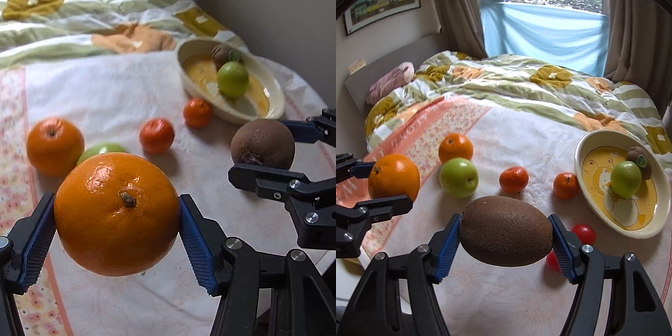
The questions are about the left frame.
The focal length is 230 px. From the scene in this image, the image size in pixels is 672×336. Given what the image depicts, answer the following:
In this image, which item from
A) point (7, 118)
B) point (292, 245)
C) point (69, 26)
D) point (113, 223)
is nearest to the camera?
point (113, 223)

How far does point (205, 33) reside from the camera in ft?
2.634

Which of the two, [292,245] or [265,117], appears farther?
[265,117]

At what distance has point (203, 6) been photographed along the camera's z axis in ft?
3.759

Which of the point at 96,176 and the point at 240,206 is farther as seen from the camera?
the point at 240,206

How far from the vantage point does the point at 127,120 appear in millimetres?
275

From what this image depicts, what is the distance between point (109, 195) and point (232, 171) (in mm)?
92

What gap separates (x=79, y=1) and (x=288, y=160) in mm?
845

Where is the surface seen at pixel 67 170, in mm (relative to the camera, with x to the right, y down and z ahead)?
(-92, 4, 203)

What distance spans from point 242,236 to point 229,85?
207mm

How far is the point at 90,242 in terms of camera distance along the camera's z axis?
0.277 ft

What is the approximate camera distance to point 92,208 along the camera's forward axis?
0.086 metres

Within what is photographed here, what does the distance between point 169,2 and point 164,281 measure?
1084 millimetres

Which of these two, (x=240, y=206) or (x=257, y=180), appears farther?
(x=240, y=206)

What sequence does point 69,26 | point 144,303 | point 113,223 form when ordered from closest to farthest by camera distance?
point 113,223 < point 144,303 < point 69,26

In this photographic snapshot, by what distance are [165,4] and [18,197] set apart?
103.8cm

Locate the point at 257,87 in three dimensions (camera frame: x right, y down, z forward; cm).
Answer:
(16.7, -13.7, 38.4)

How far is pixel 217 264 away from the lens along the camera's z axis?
0.077 metres

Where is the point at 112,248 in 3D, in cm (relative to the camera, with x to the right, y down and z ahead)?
(-2.0, 3.2, 8.5)

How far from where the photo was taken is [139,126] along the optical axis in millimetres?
277

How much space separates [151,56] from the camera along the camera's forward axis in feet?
1.172

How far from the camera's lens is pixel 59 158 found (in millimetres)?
192

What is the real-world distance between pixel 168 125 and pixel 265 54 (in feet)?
3.182
